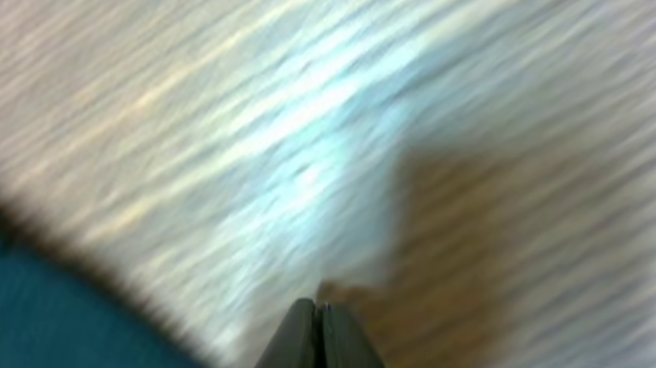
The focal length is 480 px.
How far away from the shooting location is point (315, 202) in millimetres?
110

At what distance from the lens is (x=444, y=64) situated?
10.4 centimetres

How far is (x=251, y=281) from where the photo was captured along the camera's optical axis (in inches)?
4.47

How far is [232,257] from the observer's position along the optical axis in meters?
0.11

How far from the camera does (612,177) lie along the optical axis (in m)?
0.10

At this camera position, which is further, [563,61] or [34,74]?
[34,74]

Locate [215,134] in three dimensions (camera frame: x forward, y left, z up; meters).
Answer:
(0.115, 0.027, 0.012)

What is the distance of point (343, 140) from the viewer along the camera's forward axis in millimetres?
109

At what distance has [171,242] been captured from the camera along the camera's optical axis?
117 mm

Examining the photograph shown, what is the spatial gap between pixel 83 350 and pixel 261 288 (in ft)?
0.17

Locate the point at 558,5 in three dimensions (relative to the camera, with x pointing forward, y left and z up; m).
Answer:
(0.099, -0.049, 0.038)

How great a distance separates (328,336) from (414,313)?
0.04 metres

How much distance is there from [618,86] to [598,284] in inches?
1.58

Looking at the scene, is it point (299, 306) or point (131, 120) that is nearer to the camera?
point (299, 306)

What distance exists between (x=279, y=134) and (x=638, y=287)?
81 mm

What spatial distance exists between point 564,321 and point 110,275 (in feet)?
0.34

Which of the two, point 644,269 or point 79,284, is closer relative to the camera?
point 644,269

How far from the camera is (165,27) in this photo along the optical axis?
0.12 m

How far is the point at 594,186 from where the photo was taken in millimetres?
99

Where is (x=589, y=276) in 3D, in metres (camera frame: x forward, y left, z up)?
(0.099, -0.053, -0.019)
